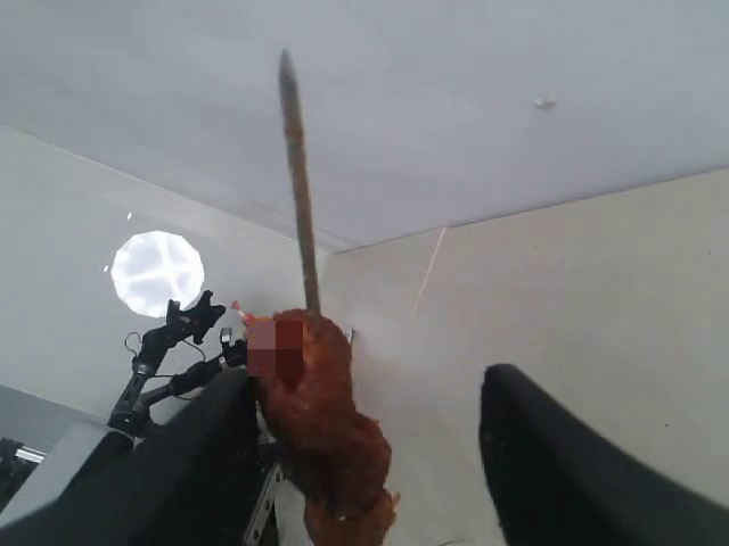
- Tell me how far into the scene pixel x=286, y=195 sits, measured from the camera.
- Pixel x=286, y=195 sits about 121.7 cm away.
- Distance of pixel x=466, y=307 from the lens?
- Its depth is about 70.8 cm.
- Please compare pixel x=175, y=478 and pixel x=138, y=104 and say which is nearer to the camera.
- That's pixel x=175, y=478.
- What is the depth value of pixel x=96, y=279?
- Close to 179.5 cm.
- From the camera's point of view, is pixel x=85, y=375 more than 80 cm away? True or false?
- True.
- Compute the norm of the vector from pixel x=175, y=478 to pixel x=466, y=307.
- Around 65.3 cm, point to point.
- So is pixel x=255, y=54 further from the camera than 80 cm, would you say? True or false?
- False.
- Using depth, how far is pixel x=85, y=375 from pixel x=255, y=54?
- Looks like 162.3 cm.
